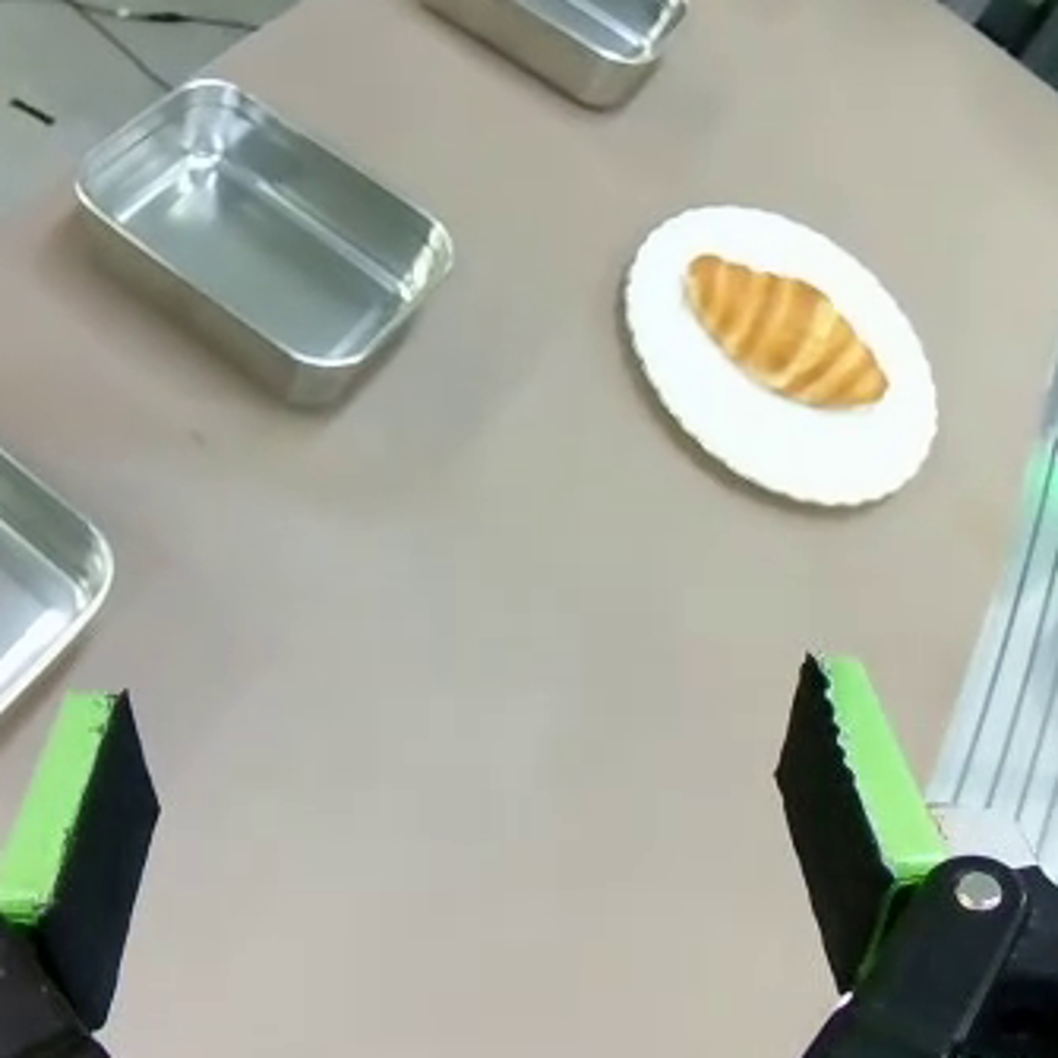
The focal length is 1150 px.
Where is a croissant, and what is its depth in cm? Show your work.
Location: (775, 323)
Edges: (706, 256), (856, 405)
Apparent span = √((856 - 706)² + (405 - 256)²) = 211 px
Actual span ≈ 13.5 cm
Depth = focal length × actual span / apparent span = 1150 × 13.5 / 211 = 73.6 cm
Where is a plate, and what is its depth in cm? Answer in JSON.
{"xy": [816, 456], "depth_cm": 65.7}
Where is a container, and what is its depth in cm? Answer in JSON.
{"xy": [257, 235], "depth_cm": 64.4}
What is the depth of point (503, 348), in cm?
65.3
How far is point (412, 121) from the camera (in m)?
0.739
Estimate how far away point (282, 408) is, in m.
0.593
